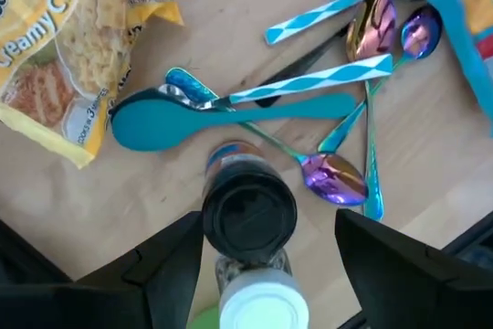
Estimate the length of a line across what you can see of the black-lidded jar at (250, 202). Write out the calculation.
True size ~ 4.2 cm
Edge pixels: (205, 198), (296, 206)
Size in the image = sqrt((296 - 205)**2 + (206 - 198)**2) = 91 px
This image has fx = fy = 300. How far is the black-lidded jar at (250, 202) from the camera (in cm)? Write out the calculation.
Depth = focal length * true size / size in the image = 300 * 4.2 / 91 = 13.8 cm
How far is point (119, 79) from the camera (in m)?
0.173
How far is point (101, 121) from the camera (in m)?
0.177
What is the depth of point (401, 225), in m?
0.263
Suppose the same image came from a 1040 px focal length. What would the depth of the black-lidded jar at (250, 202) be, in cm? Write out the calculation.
Depth = focal length * true size / size in the image = 1040 * 4.2 / 91 = 48.0 cm
